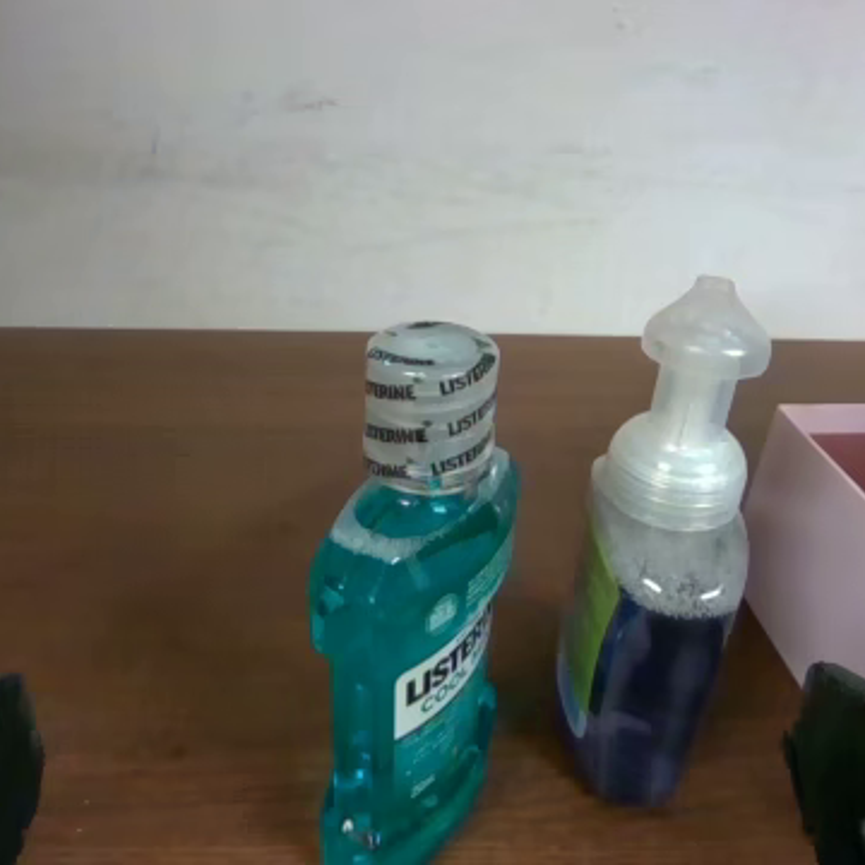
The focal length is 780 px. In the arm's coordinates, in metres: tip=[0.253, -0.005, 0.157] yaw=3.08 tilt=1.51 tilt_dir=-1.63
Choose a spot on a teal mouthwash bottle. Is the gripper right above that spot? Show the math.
Teal mouthwash bottle: at (412, 561)
Going straight down, the gripper lands: below the picture
Error right in the picture ≈ -0.001 m
Error up in the picture ≈ 0.077 m
Picture right, in the arm's axes = (cos(yaw), sin(yaw)) = (cos(3.08), sin(3.08)) = (-0.998, 0.062)
Picture up, in the arm's axes = (-sin(yaw), cos(yaw)) = (-0.062, -0.998)
Move = error right · picture right + error up · picture up = -0.001 · (-0.998, 0.062) + 0.077 · (-0.062, -0.998) = (-0.004, -0.077) m
New position = tip + move = (0.253, -0.005) + (-0.004, -0.077) = (0.249, -0.082) m
Distance to move = √((-0.004)² + (-0.077)²) = 0.077 m
Lined up (within 0.02 m)? 0.077 ≥ 0.02, so no
